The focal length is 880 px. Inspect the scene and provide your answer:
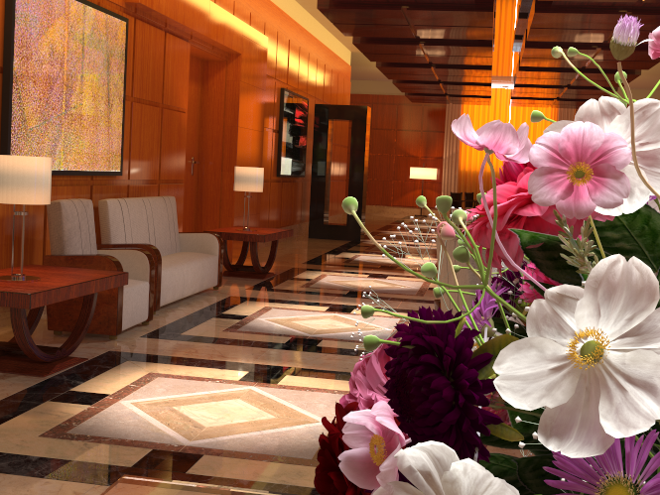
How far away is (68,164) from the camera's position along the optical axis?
7.14 m

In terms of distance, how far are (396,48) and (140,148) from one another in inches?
250

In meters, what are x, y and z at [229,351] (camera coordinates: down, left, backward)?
(0.71, 0.69, -6.08)

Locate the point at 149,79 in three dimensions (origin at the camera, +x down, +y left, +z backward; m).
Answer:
(-1.69, 1.82, -8.80)

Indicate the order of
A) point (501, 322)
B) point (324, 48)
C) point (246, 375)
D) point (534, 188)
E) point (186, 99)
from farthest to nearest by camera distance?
point (324, 48)
point (186, 99)
point (246, 375)
point (501, 322)
point (534, 188)

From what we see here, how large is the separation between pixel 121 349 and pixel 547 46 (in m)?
9.33

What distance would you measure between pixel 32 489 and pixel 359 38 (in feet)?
36.6

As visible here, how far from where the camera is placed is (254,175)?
998 cm

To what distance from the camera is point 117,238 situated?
7.50m

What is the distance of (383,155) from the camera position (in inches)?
1088

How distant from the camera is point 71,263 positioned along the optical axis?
622 centimetres

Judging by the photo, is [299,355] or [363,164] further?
[363,164]

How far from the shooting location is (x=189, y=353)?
234 inches

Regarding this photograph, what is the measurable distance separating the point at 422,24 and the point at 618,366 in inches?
460

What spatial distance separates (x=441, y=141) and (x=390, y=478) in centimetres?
2728

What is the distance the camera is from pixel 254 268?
10.0 m

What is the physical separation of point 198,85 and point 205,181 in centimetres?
125

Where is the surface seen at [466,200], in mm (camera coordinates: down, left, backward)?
(-1215, -3557, -22786)

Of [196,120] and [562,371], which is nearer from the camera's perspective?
[562,371]

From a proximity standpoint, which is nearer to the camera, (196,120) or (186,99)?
(186,99)

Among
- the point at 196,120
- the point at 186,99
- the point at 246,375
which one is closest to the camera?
the point at 246,375

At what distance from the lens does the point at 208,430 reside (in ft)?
14.0

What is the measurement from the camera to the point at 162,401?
474 cm
